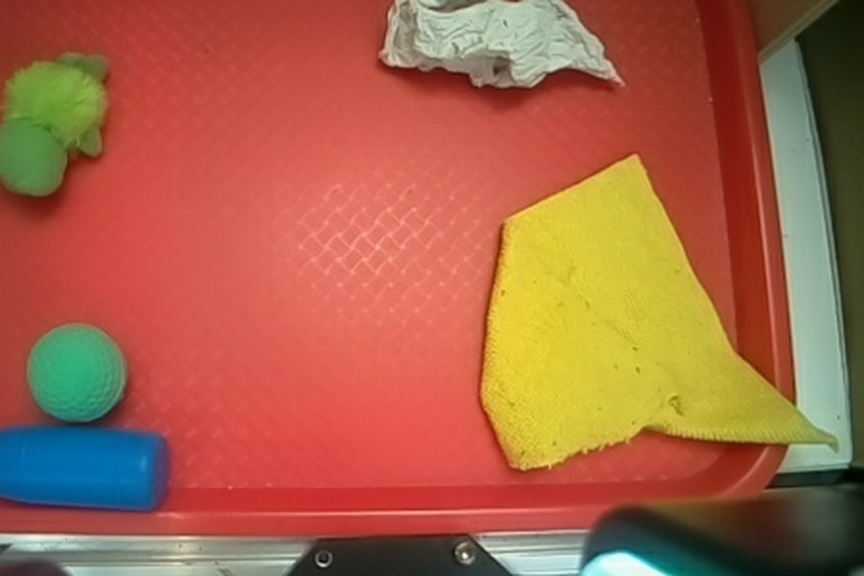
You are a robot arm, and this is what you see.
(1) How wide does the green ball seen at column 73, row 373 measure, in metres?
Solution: 0.039 metres.
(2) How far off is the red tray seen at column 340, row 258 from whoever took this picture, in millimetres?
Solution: 288 millimetres.
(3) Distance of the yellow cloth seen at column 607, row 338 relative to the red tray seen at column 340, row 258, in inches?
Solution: 4.9 inches.
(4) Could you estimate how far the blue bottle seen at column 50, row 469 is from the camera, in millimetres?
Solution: 250 millimetres.
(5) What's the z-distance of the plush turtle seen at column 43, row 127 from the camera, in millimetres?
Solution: 266 millimetres.
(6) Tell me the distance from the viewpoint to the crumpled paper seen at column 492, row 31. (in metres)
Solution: 0.272 metres.
